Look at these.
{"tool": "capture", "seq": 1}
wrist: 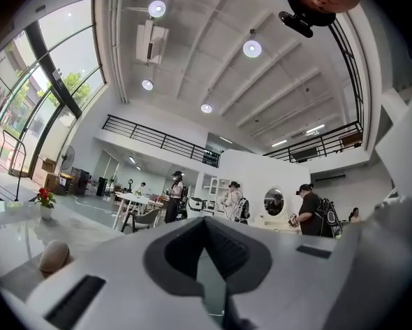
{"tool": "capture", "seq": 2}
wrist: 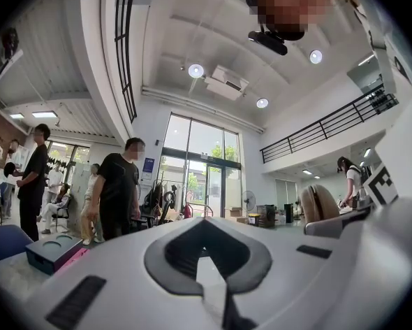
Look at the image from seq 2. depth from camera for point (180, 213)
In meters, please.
2.94
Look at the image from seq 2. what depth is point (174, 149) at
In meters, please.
3.60
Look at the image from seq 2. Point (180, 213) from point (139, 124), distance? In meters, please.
3.26
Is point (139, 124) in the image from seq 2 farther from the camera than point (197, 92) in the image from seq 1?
no
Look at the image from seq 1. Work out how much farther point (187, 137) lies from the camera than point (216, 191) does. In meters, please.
1.54
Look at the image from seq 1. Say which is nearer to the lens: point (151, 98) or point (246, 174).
point (246, 174)
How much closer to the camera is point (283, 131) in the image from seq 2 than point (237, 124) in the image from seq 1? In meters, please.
2.32
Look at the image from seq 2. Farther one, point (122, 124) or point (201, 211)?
point (201, 211)
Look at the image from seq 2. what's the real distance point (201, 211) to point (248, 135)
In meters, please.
4.21
